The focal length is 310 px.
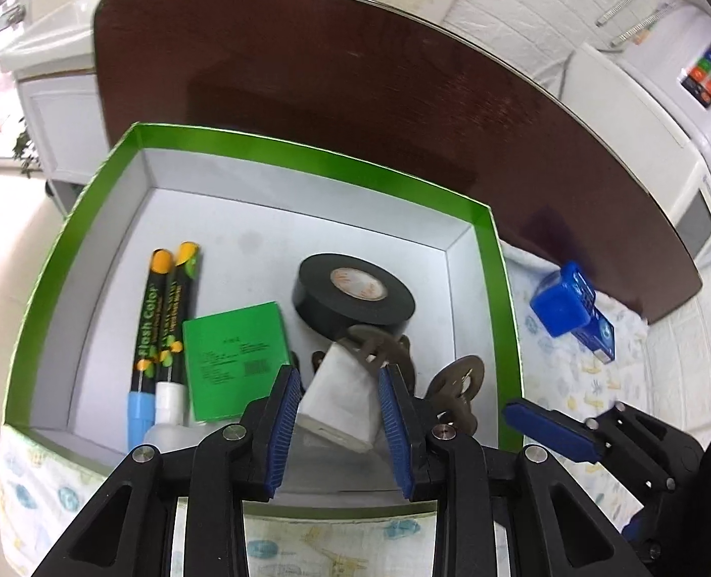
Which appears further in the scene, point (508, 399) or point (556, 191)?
point (556, 191)

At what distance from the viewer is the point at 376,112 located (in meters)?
0.19

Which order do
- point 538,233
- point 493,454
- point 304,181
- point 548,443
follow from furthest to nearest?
point 538,233 > point 304,181 > point 548,443 > point 493,454

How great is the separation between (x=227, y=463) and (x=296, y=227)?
19.4 centimetres

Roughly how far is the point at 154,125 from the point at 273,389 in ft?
0.62

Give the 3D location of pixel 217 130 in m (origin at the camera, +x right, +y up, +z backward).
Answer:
(-0.088, 0.103, -0.168)

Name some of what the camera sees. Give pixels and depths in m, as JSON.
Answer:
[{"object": "white block", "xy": [339, 403], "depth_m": 0.144}, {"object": "green-rimmed box", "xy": [254, 143], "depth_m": 0.179}]

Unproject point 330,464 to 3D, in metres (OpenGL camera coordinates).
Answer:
(-0.014, -0.106, -0.166)

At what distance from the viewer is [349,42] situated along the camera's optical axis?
14.4cm

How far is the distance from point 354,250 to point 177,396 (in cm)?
16.5

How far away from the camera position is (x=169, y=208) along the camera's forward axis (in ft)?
0.67

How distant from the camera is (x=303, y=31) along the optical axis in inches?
5.44

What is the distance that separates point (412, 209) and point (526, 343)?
170 millimetres

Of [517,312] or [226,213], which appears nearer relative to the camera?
[226,213]

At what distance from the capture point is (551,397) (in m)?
0.25

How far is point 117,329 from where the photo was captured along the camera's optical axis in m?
0.16

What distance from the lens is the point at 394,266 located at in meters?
0.25

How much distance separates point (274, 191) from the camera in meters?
0.22
